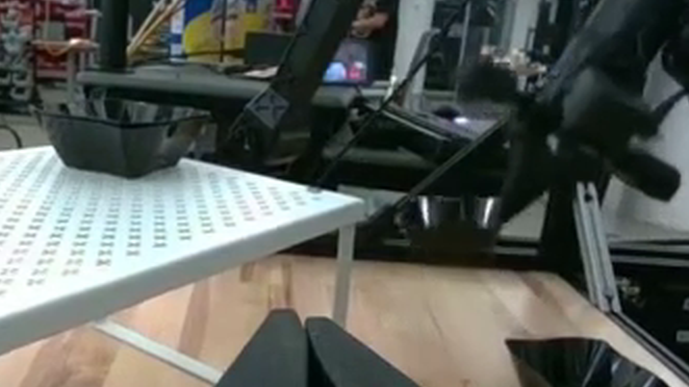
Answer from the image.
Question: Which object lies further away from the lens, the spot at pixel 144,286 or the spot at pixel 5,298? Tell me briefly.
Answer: The spot at pixel 144,286, by depth.

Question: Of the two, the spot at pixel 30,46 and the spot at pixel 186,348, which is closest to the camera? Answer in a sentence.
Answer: That's the spot at pixel 186,348.

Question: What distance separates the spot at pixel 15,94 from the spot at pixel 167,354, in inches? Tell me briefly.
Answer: Roughly 148.2 in.

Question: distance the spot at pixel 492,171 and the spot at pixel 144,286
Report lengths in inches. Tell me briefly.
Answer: Somewhere around 27.8 in.

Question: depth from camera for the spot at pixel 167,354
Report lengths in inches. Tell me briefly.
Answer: About 19.3 in.

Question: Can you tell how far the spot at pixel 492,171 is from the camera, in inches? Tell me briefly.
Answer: Roughly 35.8 in.

